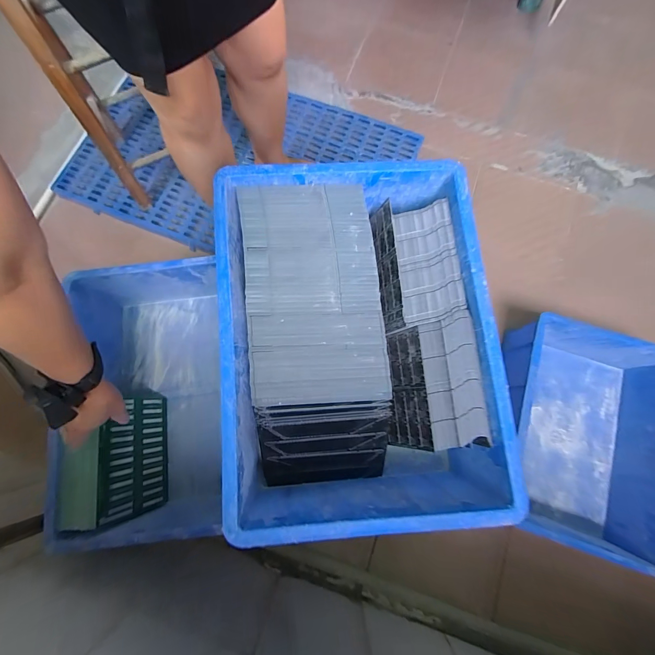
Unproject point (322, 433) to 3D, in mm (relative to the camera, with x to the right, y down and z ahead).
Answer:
(-8, 148, 460)

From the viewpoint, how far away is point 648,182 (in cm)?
105.0

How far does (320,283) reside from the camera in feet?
1.47

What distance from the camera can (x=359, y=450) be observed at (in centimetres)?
49.0

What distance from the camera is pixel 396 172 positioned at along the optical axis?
1.505ft

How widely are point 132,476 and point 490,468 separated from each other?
1.978ft

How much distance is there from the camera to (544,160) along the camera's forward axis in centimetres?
107.0

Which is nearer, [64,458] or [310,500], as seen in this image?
[310,500]

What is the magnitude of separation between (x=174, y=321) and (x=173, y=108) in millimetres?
430

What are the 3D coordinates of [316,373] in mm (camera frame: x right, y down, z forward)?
(-14, 60, 429)

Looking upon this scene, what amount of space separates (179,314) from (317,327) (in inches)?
17.99

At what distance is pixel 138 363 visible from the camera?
0.74 m

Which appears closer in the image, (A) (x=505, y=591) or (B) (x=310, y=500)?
(B) (x=310, y=500)

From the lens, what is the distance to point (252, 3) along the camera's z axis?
18.20 inches

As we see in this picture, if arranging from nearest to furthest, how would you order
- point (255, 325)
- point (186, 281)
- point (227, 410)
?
1. point (227, 410)
2. point (255, 325)
3. point (186, 281)

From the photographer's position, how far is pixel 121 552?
57.8 centimetres

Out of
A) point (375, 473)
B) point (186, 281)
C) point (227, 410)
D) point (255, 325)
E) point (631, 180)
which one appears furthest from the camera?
point (631, 180)

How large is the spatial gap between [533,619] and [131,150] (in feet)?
5.34

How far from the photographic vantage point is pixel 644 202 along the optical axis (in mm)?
1097

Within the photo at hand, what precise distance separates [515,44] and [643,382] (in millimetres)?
1271

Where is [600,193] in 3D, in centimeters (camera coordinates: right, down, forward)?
(88.9, -43.6, 107.0)

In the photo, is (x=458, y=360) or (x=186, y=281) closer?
(x=458, y=360)

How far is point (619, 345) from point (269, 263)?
0.87m
